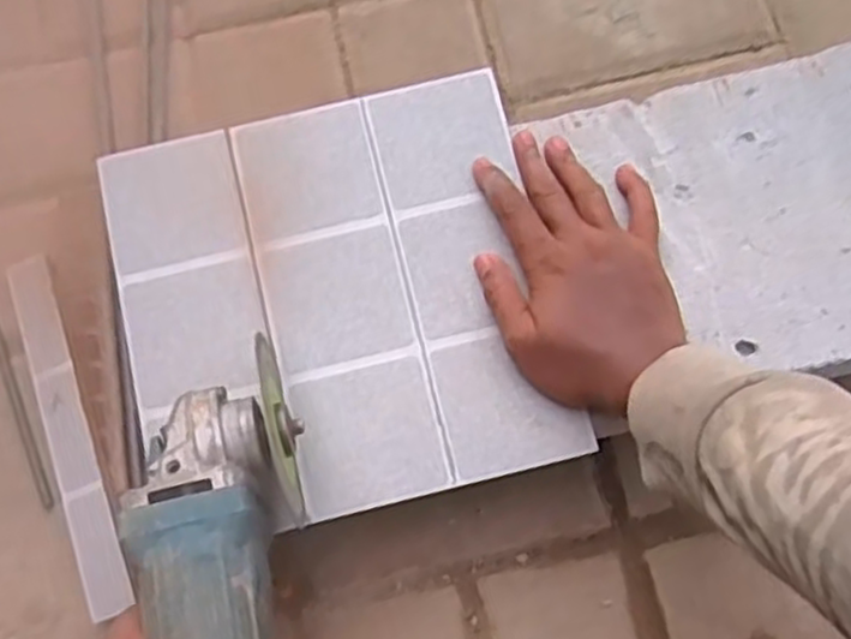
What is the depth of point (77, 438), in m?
0.576
